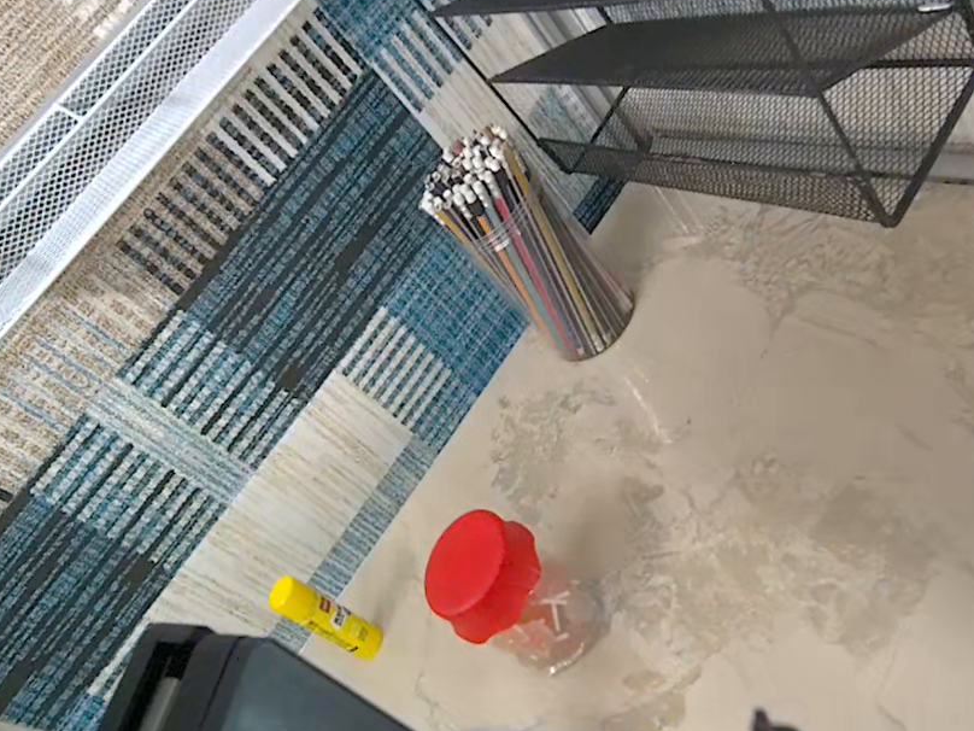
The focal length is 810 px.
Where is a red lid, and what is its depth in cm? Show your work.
Location: (487, 553)
Edge pixels: (433, 550), (528, 601)
Apparent span = sqrt((528 - 433)^2 + (601 - 550)^2) = 108 px
Real span ≈ 6.9 cm
Distance from the camera = focal length * real span / apparent span = 810 * 6.9 / 108 = 51.8 cm
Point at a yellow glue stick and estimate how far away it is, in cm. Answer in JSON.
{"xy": [301, 602], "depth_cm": 61.1}
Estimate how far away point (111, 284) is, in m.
0.636
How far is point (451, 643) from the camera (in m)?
0.606
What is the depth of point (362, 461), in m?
0.792
